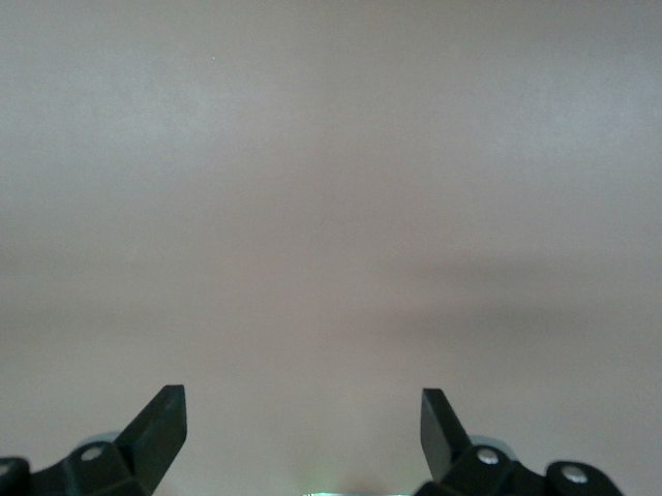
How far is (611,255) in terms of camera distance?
0.585 m

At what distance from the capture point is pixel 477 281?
0.592 m

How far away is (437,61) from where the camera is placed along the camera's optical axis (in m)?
0.530

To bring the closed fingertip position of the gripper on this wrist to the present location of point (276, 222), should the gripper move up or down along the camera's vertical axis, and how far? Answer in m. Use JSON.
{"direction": "up", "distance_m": 0.098}

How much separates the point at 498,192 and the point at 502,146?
6.4cm

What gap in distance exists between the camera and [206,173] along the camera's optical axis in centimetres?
56.1

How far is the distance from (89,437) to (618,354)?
2.782ft

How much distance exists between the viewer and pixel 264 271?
59.1 centimetres

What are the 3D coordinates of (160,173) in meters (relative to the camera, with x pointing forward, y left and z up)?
(0.560, 0.243, 0.108)

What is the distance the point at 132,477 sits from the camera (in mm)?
107

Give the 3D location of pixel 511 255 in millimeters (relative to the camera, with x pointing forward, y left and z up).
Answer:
(584, -260, -9)

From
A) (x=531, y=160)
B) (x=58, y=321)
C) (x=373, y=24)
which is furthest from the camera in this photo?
(x=58, y=321)

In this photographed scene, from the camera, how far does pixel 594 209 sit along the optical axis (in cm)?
57.1

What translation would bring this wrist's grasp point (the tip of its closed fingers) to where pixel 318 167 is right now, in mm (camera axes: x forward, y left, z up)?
(397, 11, 174)

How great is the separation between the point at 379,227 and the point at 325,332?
17.8 cm

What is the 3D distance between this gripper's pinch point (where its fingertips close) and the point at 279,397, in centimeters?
50.0

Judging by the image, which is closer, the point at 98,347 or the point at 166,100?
the point at 166,100

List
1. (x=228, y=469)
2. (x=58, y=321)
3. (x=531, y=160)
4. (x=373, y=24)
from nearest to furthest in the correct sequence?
(x=373, y=24)
(x=531, y=160)
(x=58, y=321)
(x=228, y=469)

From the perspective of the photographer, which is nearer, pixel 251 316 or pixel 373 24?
pixel 373 24

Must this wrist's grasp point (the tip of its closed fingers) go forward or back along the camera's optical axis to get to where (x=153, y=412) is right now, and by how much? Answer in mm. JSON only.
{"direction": "back", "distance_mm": 37}

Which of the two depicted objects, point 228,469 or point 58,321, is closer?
point 58,321

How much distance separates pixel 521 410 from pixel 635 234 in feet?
1.037

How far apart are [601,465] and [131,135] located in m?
0.884

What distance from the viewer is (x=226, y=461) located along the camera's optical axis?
65.0cm

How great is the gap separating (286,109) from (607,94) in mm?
437

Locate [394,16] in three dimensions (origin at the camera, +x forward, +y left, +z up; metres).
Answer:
(0.518, -0.080, 0.305)

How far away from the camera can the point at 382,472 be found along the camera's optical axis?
0.655 metres
